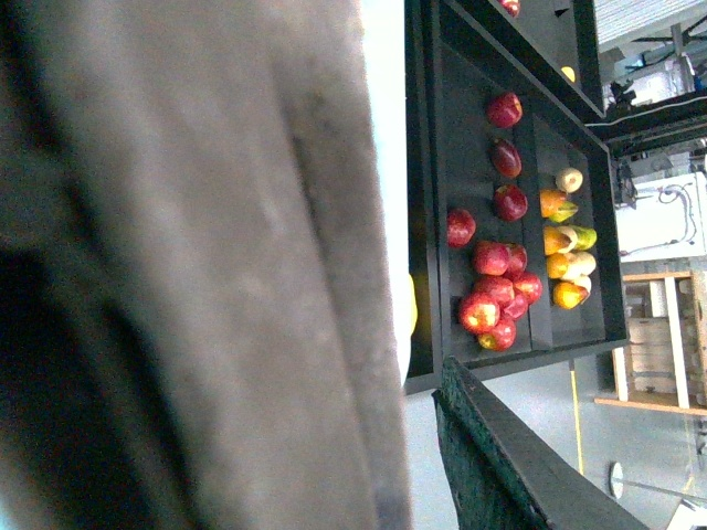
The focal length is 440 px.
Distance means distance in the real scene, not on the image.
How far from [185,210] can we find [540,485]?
0.079 metres

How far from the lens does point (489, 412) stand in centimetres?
7.7

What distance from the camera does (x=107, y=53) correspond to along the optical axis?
0.276ft

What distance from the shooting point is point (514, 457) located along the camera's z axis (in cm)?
6.7

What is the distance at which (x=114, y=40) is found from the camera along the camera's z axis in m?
0.085

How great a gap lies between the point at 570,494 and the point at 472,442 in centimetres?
2.0

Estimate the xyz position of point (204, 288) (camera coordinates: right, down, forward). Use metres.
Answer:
(-0.030, 0.004, 0.090)

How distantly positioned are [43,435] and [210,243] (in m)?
0.053

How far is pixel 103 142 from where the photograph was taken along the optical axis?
8.4 cm

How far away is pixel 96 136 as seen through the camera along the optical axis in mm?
84

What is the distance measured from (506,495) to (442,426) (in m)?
0.025

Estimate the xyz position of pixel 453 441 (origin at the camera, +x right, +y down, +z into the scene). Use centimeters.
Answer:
(2.0, 3.3, 8.5)

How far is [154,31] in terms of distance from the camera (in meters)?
0.088

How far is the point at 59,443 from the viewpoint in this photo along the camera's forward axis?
91mm

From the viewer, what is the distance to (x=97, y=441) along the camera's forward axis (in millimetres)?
93

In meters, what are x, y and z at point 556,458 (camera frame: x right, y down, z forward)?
(0.032, 0.029, 0.068)

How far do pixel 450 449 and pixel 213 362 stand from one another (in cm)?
5.0
